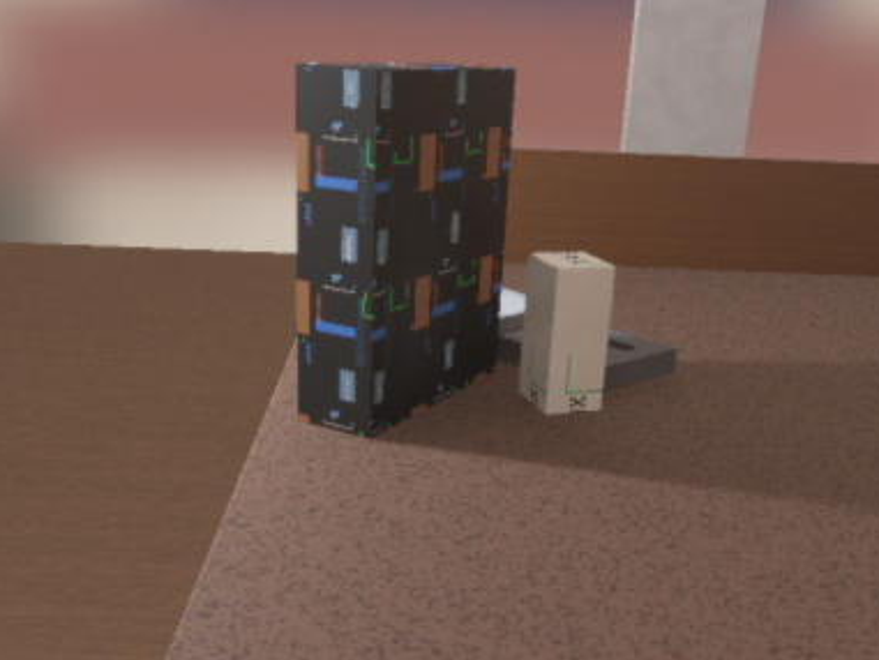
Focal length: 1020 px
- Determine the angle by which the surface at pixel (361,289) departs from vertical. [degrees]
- Around 0 deg.
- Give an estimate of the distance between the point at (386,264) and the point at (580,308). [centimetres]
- Around 15 centimeters.
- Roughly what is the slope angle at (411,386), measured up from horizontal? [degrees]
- Around 90 deg.
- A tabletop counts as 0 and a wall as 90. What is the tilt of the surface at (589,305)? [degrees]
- Around 90 deg.
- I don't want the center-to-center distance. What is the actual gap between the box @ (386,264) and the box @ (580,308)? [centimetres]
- Around 4 centimeters.
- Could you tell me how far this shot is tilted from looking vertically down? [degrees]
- Around 75 deg.
